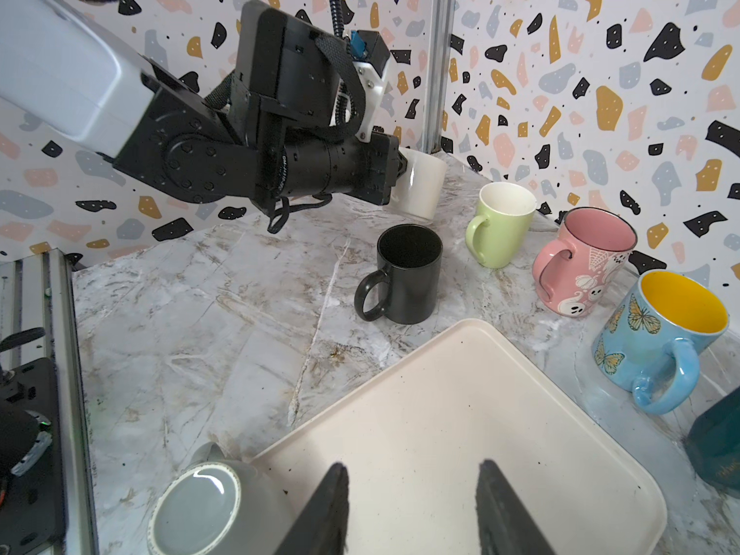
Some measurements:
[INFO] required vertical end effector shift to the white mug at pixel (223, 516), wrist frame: down by 120 mm
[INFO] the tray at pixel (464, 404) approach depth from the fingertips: 213 mm
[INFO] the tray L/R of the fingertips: right
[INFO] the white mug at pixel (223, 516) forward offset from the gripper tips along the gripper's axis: 62 mm
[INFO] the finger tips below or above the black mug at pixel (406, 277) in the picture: below
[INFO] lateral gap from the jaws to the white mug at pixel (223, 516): left by 115 mm
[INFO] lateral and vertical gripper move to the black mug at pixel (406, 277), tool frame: left by 5 mm / down by 71 mm
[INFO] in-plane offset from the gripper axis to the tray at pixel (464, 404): right by 60 mm / down by 184 mm
